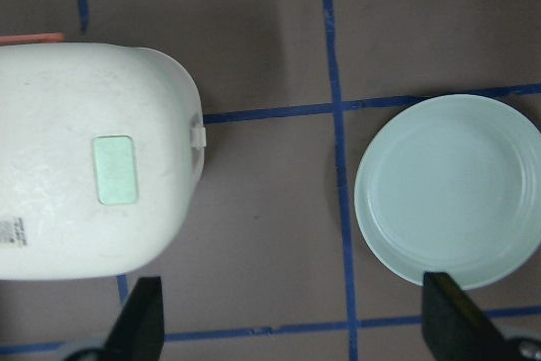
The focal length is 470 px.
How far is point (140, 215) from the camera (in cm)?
30.8
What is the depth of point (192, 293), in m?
0.512
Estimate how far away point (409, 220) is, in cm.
48.3
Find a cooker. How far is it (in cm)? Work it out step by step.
Pixel: (62, 160)
Endpoints: (68, 42), (68, 278)
Span in the image = 278 - 42 = 236 px
True span ≈ 16.1 cm
Distance = focal length × true span / span in the image = 470 × 16.1 / 236 = 32.1 cm
